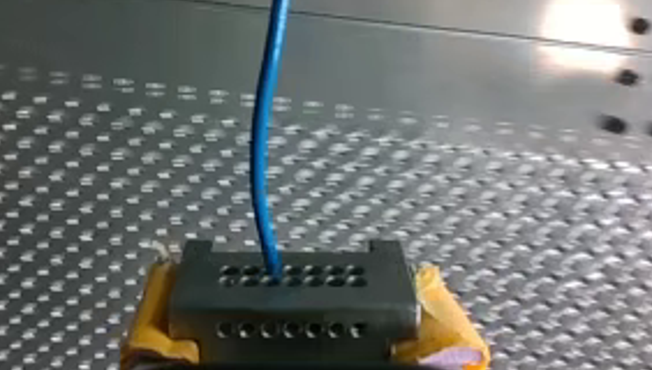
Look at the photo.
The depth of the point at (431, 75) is 43.3 cm.
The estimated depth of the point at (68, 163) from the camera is 44.6 cm.
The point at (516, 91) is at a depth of 43.7 cm.
